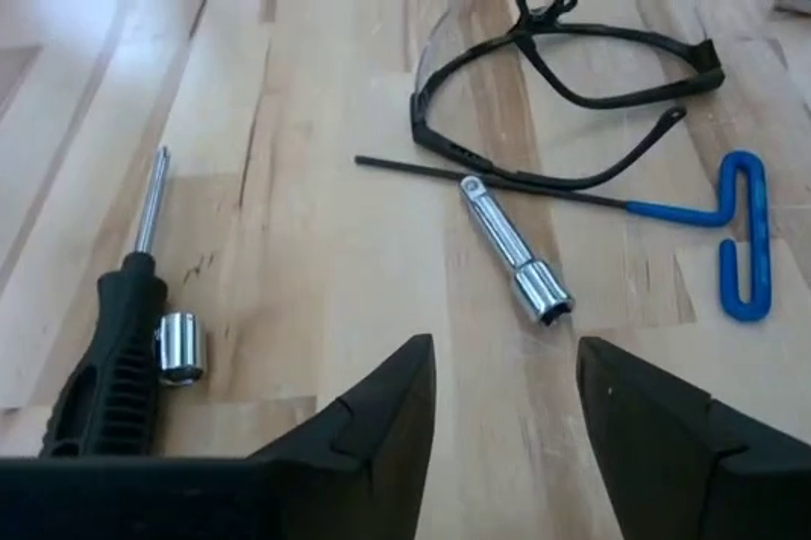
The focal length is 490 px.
Two claims: the blue T-handle key at (758, 235) is to the left of the black-handled screwdriver at (111, 372), or the blue T-handle key at (758, 235) is to the right of the black-handled screwdriver at (111, 372), from the camera's view. Which direction appears in the true claim: left or right?
right
Suppose the black-handled screwdriver at (111, 372) is dragged straight away from the blue T-handle key at (758, 235). Which way does it move in the camera's view, left or right?
left
To push the small silver socket at (179, 348) toward the gripper, which side of it should your hand go on, left or right, as seen from the camera?
left
